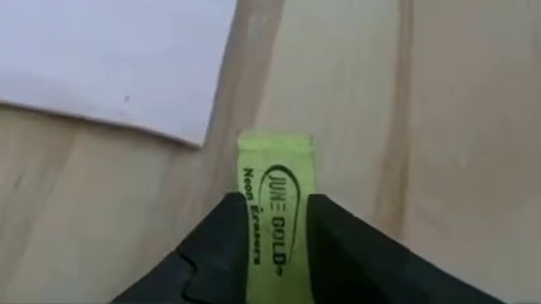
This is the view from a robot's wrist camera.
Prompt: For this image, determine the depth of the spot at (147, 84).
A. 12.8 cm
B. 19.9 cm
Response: A

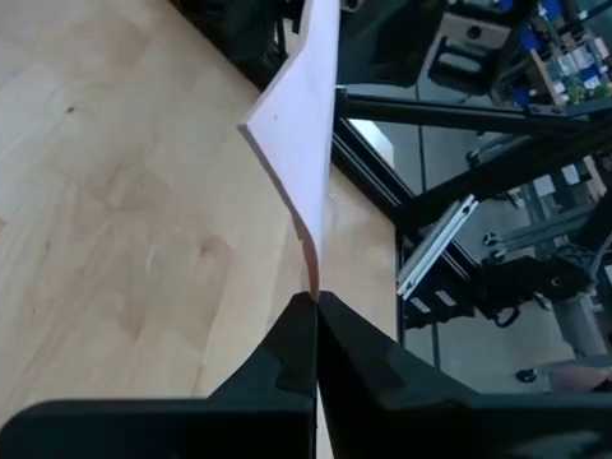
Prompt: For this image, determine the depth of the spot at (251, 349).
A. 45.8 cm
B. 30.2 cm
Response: B

